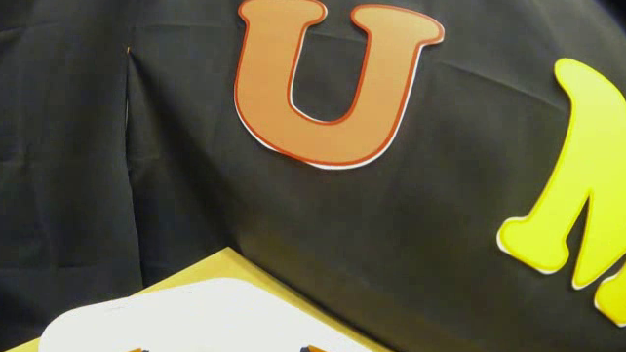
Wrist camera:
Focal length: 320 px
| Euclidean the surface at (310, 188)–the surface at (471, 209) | 23.3 centimeters |
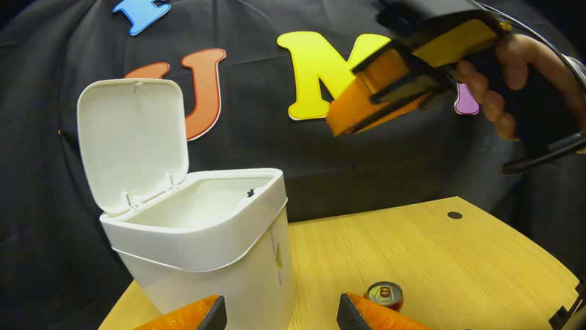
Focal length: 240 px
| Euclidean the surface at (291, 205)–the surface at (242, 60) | 49.1 centimeters |
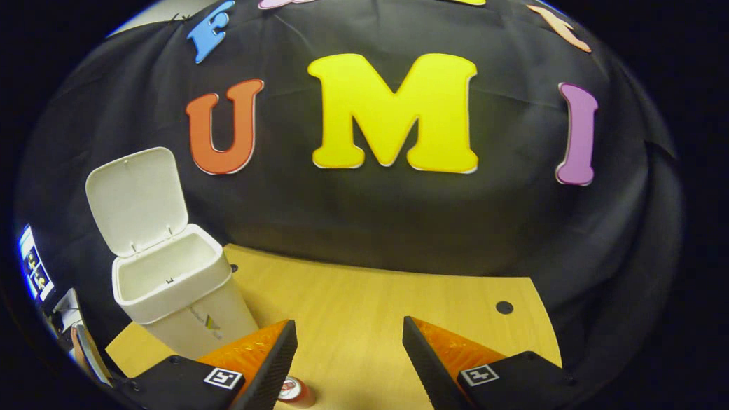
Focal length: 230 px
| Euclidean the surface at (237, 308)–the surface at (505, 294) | 64.0 centimeters |
